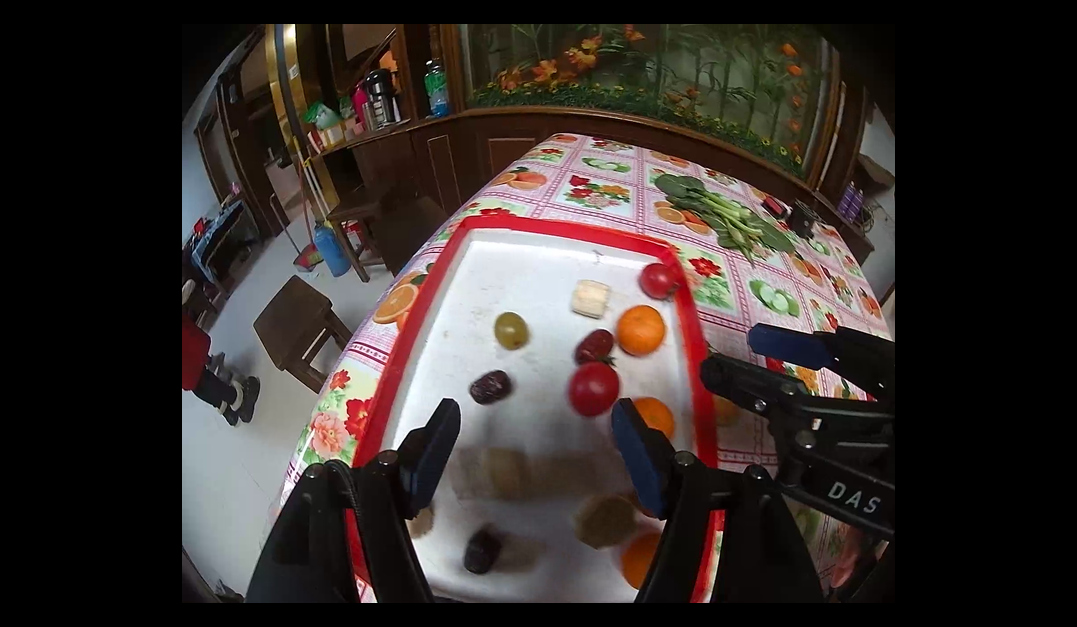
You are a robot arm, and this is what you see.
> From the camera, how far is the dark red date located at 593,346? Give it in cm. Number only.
17.3
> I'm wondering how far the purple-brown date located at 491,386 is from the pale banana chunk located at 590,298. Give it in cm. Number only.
9.2
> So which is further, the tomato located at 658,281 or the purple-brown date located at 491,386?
tomato
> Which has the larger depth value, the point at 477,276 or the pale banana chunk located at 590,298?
point at 477,276
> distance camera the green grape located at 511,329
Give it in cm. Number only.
17.8
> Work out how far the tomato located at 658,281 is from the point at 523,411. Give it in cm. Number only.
14.6
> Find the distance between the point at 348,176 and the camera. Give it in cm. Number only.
130.9
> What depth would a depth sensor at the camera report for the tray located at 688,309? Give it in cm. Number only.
18.8
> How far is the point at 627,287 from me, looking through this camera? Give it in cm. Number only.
22.8
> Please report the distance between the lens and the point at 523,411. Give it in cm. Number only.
16.6
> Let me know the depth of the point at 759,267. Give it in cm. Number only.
25.3
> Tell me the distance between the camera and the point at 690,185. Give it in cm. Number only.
33.4
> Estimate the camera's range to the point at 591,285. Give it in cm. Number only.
19.3
